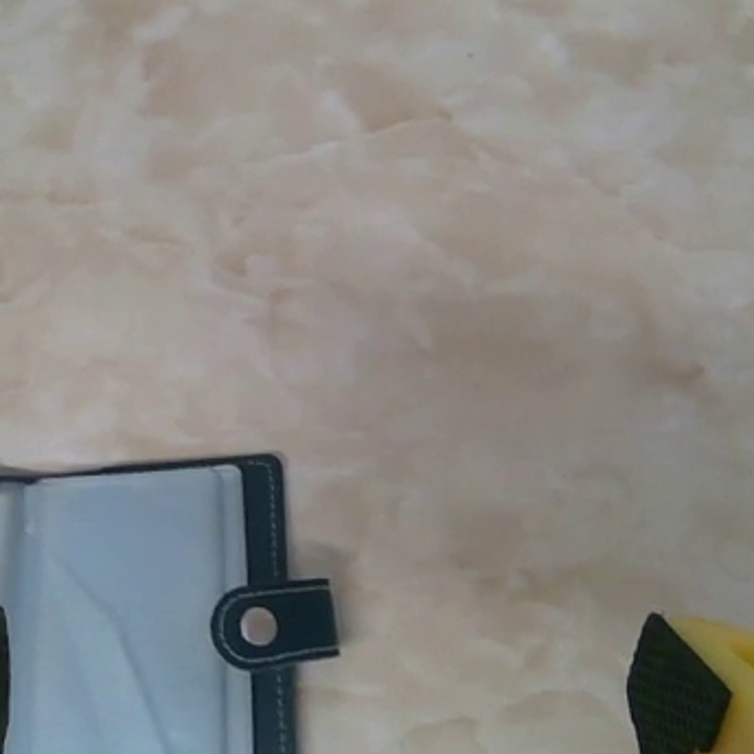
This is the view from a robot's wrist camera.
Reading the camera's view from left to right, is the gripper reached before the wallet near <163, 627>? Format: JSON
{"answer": "no"}
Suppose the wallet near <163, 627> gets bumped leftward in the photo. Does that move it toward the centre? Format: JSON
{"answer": "no"}
